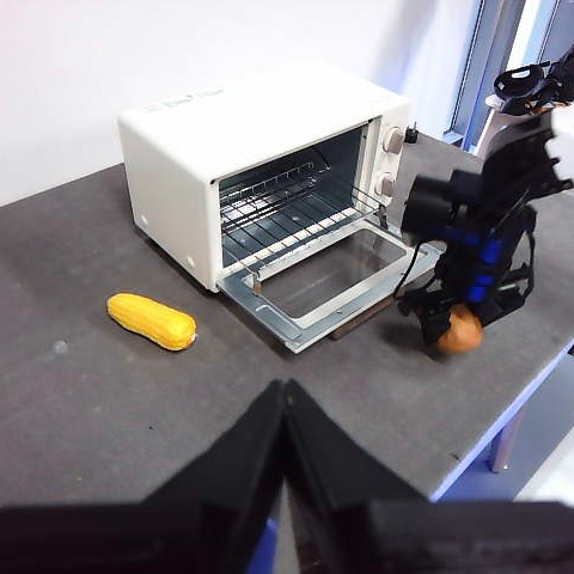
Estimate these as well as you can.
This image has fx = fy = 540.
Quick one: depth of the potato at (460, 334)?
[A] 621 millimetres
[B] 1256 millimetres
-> A
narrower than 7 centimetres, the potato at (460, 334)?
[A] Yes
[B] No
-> A
